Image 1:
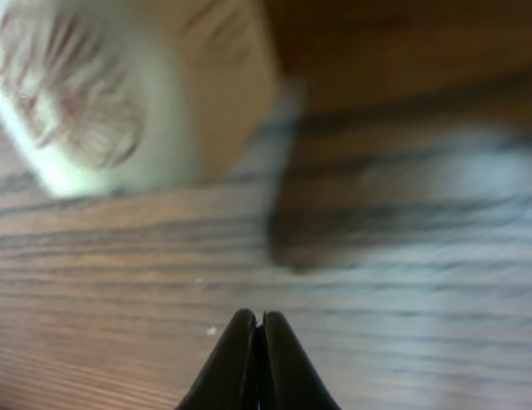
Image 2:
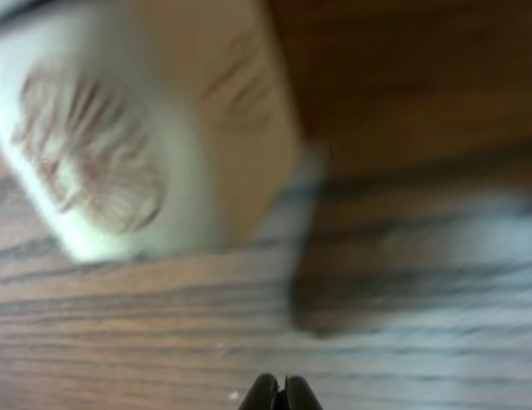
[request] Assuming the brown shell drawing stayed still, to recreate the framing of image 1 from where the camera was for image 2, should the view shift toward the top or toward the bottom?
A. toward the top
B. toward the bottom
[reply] B
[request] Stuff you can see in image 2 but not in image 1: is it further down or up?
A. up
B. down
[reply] A
